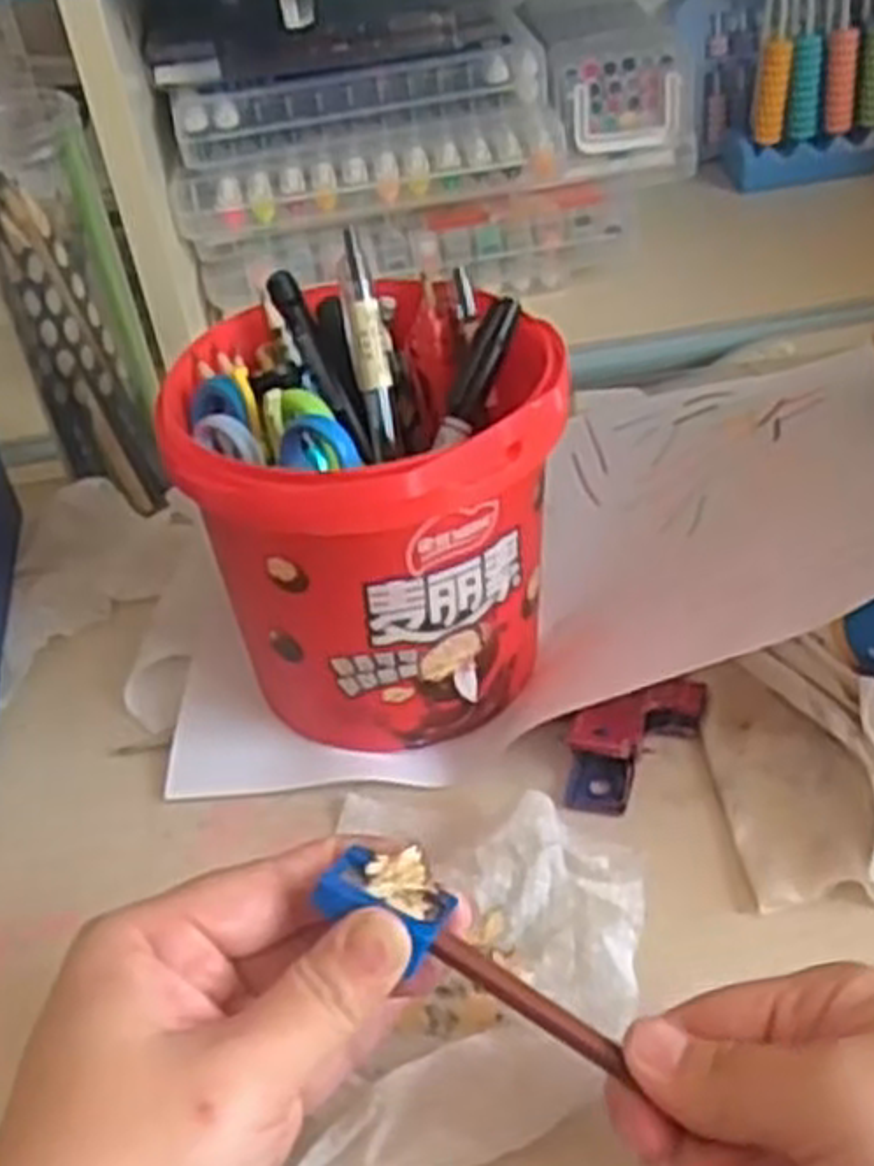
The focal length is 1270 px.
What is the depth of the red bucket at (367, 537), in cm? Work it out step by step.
Edges: (379, 280), (379, 752)
Real span ≈ 16.7 cm
Span in the image = 752 - 280 = 472 px
Distance = focal length * real span / span in the image = 1270 * 16.7 / 472 = 44.9 cm
